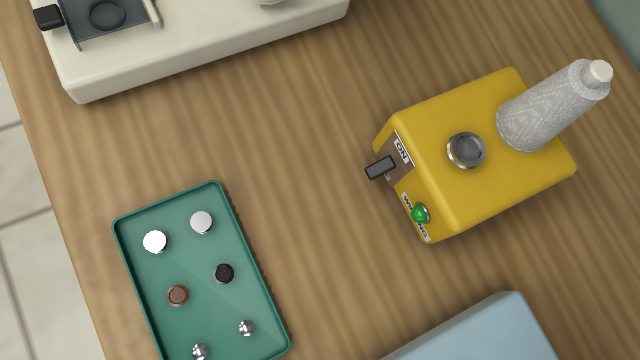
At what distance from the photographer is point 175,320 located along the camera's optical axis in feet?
1.441

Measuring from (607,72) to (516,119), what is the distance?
90mm

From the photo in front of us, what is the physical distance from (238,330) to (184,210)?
0.140 metres

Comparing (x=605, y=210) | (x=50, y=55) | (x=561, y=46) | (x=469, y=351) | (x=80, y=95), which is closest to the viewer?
(x=469, y=351)

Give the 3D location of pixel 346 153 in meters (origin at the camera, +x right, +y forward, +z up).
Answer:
(0.032, 0.523, 0.032)

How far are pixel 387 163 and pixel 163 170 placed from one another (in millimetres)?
250

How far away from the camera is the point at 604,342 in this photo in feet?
1.643

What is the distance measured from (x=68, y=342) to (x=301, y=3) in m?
1.140

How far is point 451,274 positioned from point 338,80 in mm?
273

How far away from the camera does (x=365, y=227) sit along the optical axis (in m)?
0.499

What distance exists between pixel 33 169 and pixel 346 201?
119.1 centimetres

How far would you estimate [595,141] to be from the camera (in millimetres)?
580

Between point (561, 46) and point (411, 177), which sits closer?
point (411, 177)

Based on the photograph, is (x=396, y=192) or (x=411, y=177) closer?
(x=411, y=177)

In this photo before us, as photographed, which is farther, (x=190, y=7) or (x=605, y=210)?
(x=605, y=210)

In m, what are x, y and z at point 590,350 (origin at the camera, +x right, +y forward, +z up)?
(0.310, 0.496, -0.195)

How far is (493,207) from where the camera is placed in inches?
17.00

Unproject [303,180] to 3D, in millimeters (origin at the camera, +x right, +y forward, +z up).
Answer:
(-19, 505, -1)

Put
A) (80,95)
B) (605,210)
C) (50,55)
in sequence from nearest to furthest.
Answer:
1. (80,95)
2. (50,55)
3. (605,210)

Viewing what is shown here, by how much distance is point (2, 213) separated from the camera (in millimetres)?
1248

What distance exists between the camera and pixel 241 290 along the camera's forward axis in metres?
0.457

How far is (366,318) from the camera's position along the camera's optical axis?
47.0 cm

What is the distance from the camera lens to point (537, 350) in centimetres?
44.1
